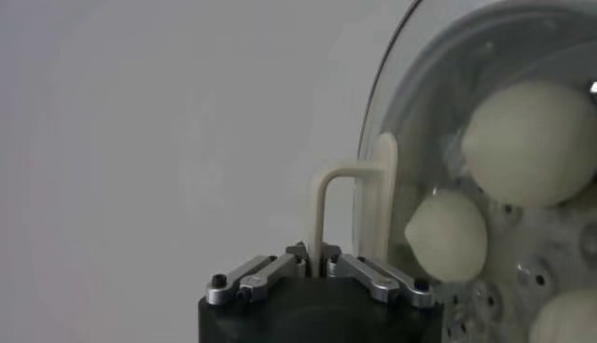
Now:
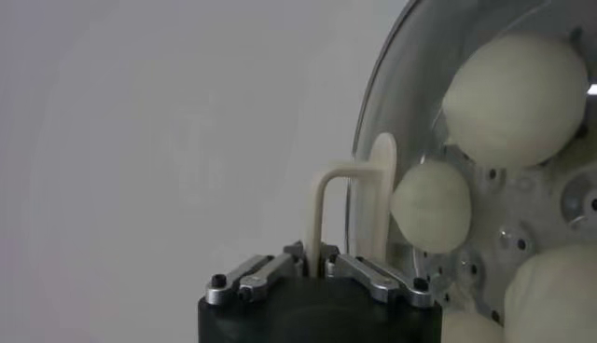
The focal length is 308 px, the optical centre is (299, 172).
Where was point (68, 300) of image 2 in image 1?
[91, 318]
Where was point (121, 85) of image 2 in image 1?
[147, 110]
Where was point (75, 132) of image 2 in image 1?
[102, 155]
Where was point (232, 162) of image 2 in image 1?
[252, 183]
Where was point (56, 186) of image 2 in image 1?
[82, 207]
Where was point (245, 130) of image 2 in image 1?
[265, 151]
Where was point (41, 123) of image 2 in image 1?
[71, 146]
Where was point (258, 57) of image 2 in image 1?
[278, 81]
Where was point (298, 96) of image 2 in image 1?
[317, 118]
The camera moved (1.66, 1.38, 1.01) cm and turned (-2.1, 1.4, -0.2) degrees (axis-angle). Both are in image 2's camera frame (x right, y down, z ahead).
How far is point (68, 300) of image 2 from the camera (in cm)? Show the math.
Match in image 1: (91, 318)
Lens distortion: small
Without the rotation = (91, 318) rotated by (2.1, -1.4, 0.2) degrees = (83, 306)
Shift in x = 83 - 68 = 15 px
Pixels from centre = 83 - 299 = -216 px
Depth = (focal length * move right - pixels from centre * move ahead) / shift = (308 * 1.66 - (-216) * 1.01) / 15 = (511.28 - (-218.16)) / 15 = 729.44 / 15 = 48.6 cm
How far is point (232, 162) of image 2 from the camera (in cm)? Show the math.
Match in image 1: (252, 183)
Lens distortion: small
Without the rotation = (252, 183) rotated by (2.1, -1.4, 0.2) degrees = (244, 172)
Shift in x = 244 - 232 = 12 px
Pixels from centre = 244 - 299 = -55 px
Depth = (focal length * move right - pixels from centre * move ahead) / shift = (308 * 1.66 - (-55) * 1.01) / 12 = (511.28 - (-55.55)) / 12 = 566.83 / 12 = 47.2 cm
